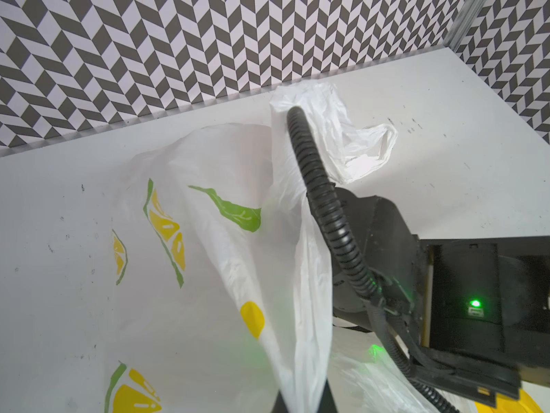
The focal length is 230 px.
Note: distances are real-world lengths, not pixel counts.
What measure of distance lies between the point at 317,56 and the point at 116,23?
0.37 metres

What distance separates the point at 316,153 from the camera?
0.09 metres

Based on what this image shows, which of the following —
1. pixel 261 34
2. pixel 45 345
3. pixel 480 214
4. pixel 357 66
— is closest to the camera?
pixel 45 345

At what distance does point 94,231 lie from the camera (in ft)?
1.15

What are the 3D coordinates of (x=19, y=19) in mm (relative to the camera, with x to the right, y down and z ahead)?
(-318, -217, 333)

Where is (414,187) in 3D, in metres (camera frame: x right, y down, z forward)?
(0.258, -0.033, 0.404)

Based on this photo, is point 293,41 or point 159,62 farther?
point 293,41

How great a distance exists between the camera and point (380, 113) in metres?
0.50

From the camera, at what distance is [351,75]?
0.54 meters

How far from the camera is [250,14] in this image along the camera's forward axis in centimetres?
41.8

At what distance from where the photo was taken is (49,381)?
269mm

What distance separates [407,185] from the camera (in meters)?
0.41

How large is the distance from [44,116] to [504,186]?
826 mm

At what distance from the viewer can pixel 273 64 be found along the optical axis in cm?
49.9

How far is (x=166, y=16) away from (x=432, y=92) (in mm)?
564

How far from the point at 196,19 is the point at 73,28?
165mm

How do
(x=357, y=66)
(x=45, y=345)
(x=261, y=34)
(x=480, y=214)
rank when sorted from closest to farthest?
1. (x=45, y=345)
2. (x=480, y=214)
3. (x=261, y=34)
4. (x=357, y=66)

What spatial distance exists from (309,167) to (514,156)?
617mm

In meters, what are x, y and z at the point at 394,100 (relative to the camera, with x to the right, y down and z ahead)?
(0.274, -0.225, 0.516)

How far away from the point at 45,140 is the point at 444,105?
80.4 centimetres

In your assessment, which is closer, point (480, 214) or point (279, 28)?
point (480, 214)

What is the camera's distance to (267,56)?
0.48m

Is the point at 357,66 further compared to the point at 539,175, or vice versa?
the point at 357,66
